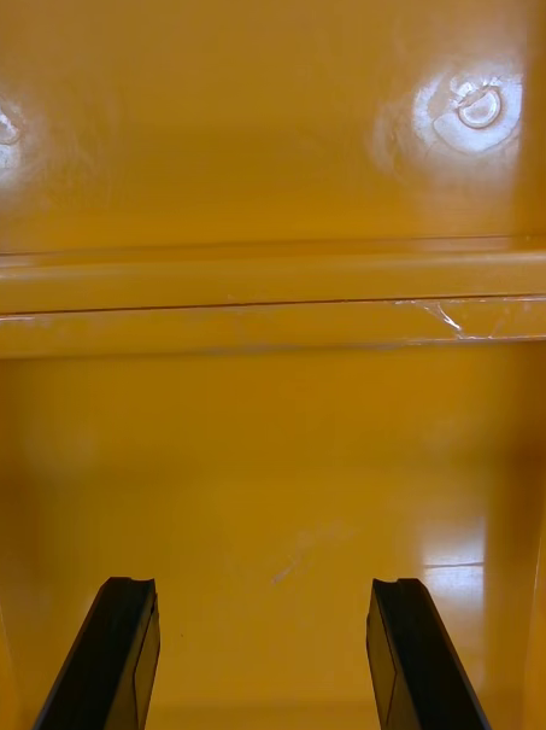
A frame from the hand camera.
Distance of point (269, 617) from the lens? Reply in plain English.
26.7 cm, roughly.

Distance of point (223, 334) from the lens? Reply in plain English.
16.5 cm, roughly.

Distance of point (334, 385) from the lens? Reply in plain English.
23.6 cm, roughly.

